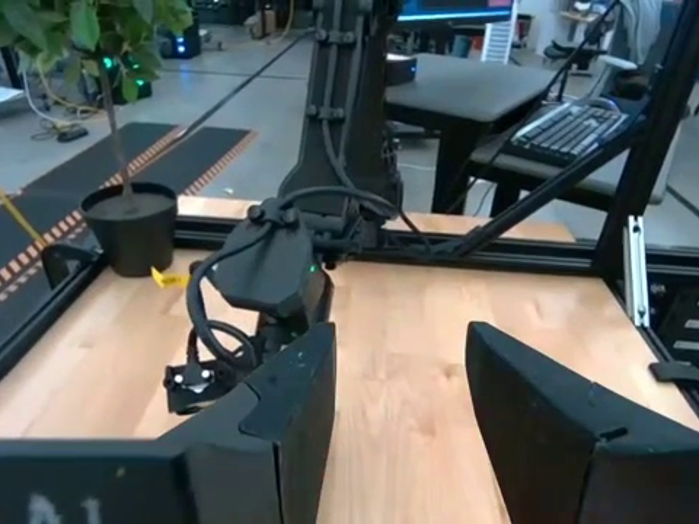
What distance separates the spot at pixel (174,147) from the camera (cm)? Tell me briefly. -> I'd say 329.2 cm.
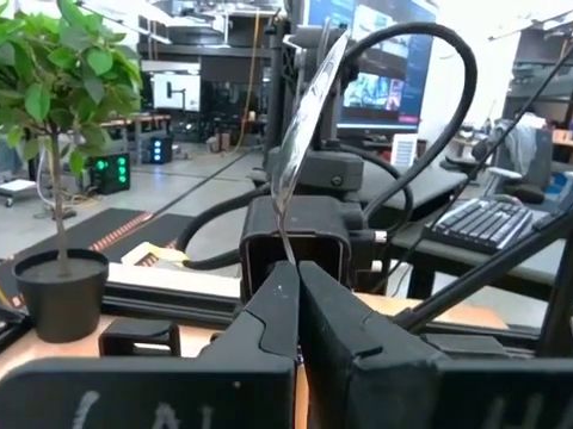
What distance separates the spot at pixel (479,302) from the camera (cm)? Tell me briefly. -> I'd say 78.5 cm.
